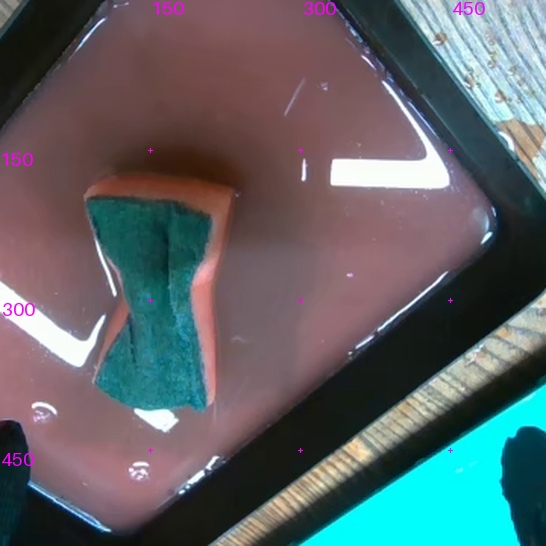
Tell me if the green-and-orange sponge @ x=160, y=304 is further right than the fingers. no
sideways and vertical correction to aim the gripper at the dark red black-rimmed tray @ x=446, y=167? Move the gripper 73 mm to the right and 24 mm up.
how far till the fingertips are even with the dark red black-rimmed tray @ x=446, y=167 About 127 mm, forward only.
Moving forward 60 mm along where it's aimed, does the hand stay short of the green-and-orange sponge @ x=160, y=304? yes
